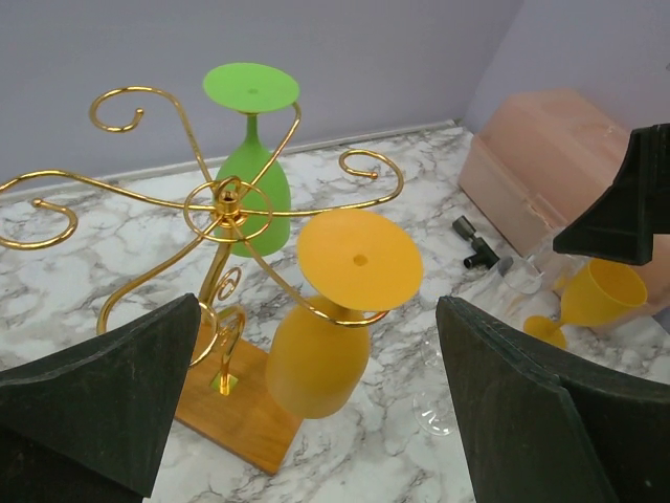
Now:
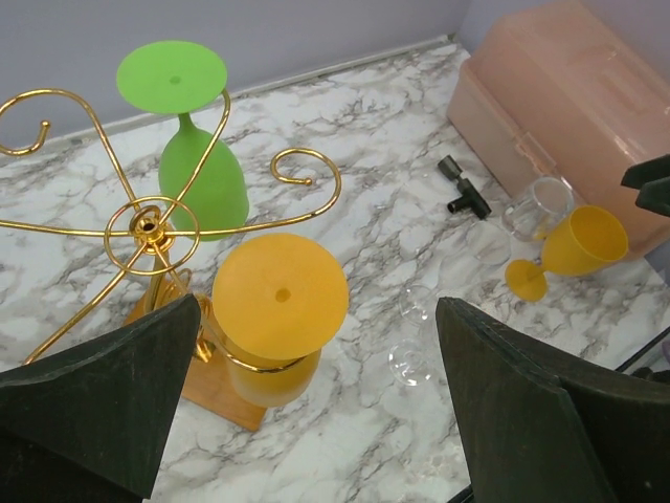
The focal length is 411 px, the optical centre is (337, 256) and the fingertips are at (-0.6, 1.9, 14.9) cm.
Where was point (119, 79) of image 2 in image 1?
[206, 83]
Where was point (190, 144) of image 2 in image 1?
[254, 152]
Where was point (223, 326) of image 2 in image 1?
[306, 277]
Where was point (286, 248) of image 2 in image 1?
[361, 222]
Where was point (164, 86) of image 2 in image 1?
[243, 94]
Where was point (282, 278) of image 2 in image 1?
[359, 246]
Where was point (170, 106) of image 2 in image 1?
[248, 107]
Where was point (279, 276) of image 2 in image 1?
[357, 245]
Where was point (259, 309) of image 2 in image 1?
[338, 267]
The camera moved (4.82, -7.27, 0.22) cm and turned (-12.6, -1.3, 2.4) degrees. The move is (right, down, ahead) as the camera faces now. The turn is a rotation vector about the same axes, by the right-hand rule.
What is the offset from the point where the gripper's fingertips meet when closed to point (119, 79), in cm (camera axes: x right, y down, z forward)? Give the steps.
Same point in image 1: (206, 83)
Lens distortion: small
With the camera's turn undone = (206, 83) rotated by (12.6, 1.3, -2.4) degrees = (190, -28)
Parallax in y = -28 - 79 = -107 px
Pixels from centre = -28 - 256 = -284 px
Depth = (focal length × move down - pixels from centre × move ahead) / parallax = (411 × (-7.27) - (-284) × 0.22) / (-107) = (-2987.97 - (-62.48)) / (-107) = -2925.49 / (-107) = 27.3 cm
Right of the camera ≈ -14.6 cm
Down from the camera ≈ -12.0 cm
From the fingertips = (right, down, depth) - fingertips = (-14.6, -12.0, 27.3) - (-0.6, 1.9, 14.9) = (-14.0, -13.9, 12.4) cm
Is that point where the fingertips would close? no
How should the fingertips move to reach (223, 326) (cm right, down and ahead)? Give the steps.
Same point in image 1: (306, 277)
Lens distortion: small
With the camera's turn undone = (306, 277) rotated by (12.6, 1.3, -2.4) degrees = (314, 187)
Parallax in y = 187 - 326 = -139 px
Pixels from centre = 187 - 256 = -69 px
Depth = (focal length × move down - pixels from centre × move ahead) / parallax = (411 × (-7.27) - (-69) × 0.22) / (-139) = (-2987.97 - (-15.18)) / (-139) = -2972.79 / (-139) = 21.4 cm
Right of the camera = (x - centre x) × depth / focal length = (223 - 337) × 21.4 / 411 = -5.9 cm
Down from the camera = (y - centre y) × depth / focal length = (326 - 256) × 21.4 / 411 = 3.6 cm
From the fingertips = (right, down, depth) - fingertips = (-5.9, 3.6, 21.4) - (-0.6, 1.9, 14.9) = (-5.3, 1.7, 6.5) cm
Is that point where the fingertips would close? no
